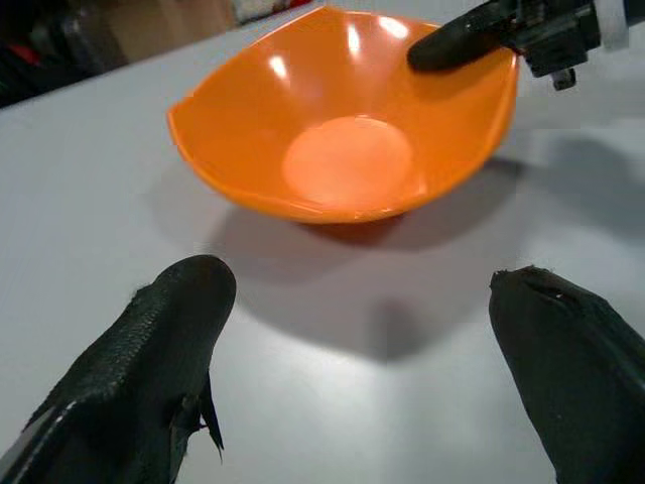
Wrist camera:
Taking depth into account, what's the distance between the bowl at 348,121 and the point at 526,366? Roughly is fine. Use a full sentence. Answer: The estimated distance from the point at 526,366 to the bowl at 348,121 is 11 inches.
Who's closer to the camera, the point at 307,74 or the point at 361,294? Use a full sentence. Answer: Comparing the point at 307,74 with the point at 361,294, the nearer to the camera is the point at 361,294.
Could you check which is nearer to the camera, the point at 348,358 or the bowl at 348,121? Use a full sentence. Answer: Of the point at 348,358 and the bowl at 348,121, the shallower in depth is the point at 348,358.
For this image, is the point at 517,204 less than 5 inches away from the camera? Write 1 for yes and 0 for no. Answer: 0
In three-dimensional space, how far apart are the point at 518,54 and the point at 361,294? Roughly is fine. Use a full sentence. Answer: Measured in 3D, the distance from the point at 518,54 to the point at 361,294 is 6 inches.
Next: the point at 296,194 or the point at 526,366, which is closer to the camera? Use a full sentence. Answer: In the depth comparison of the point at 296,194 and the point at 526,366, the closer one is the point at 526,366.
